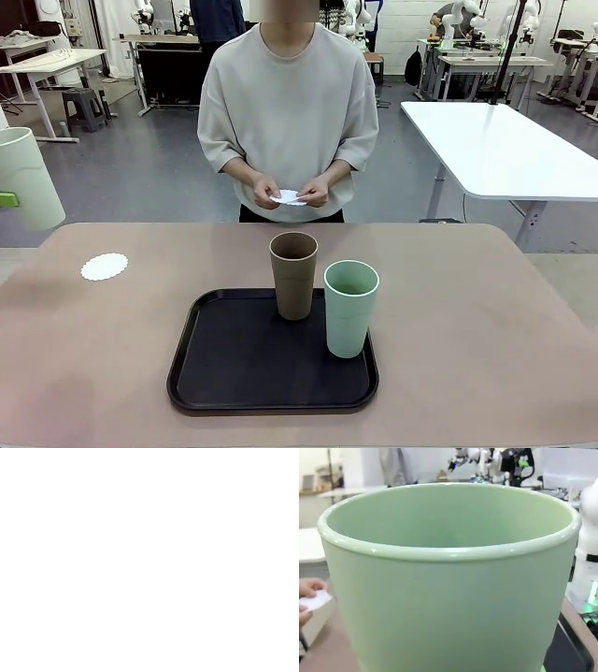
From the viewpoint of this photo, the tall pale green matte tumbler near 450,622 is 6.8 centimeters away.
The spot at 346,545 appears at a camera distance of 6.7 centimeters.
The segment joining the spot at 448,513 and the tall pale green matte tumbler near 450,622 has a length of 7.1 centimeters.
